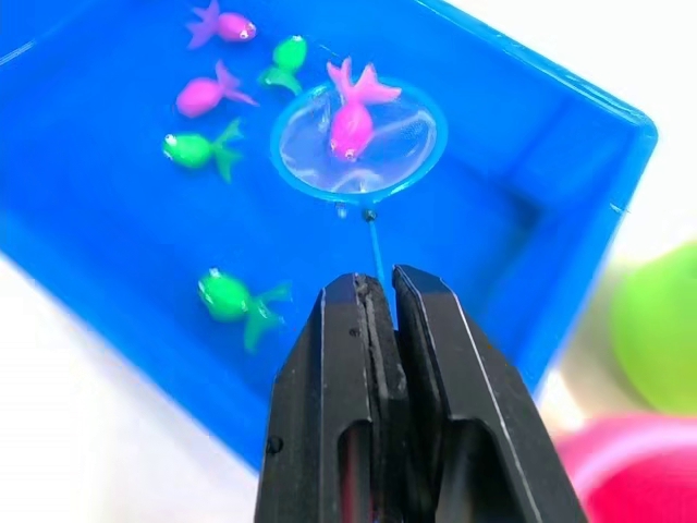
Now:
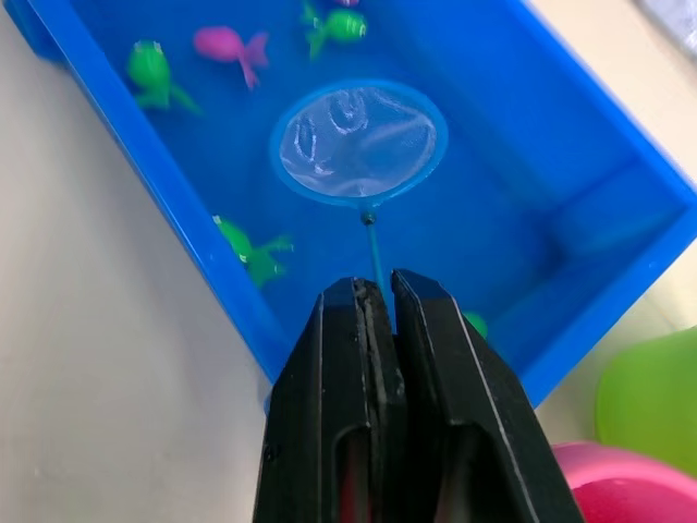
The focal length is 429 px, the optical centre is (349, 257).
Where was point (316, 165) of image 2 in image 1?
moved
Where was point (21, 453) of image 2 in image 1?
out of view
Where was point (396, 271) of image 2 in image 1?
on the gripper
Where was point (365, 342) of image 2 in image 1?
on the gripper
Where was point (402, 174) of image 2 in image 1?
moved
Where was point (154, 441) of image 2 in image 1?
out of view
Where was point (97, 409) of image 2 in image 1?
out of view
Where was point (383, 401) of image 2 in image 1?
on the gripper
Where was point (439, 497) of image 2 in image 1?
on the gripper
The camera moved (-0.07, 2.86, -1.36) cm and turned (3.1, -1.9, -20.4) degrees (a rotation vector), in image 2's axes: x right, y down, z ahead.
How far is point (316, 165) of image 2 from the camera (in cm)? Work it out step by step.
In image 1: it moved, so can't triangulate
Depth by eye ~ 18.1 cm
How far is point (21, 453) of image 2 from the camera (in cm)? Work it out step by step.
In image 1: out of view, so can't triangulate
Depth by eye ~ 15.7 cm
